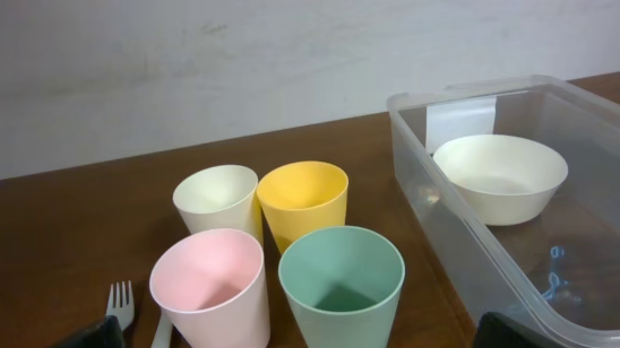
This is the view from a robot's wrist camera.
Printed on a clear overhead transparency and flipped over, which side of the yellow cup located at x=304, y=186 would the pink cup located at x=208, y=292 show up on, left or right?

Right

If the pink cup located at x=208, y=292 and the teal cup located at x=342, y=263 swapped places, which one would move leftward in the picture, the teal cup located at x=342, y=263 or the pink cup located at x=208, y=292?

The teal cup

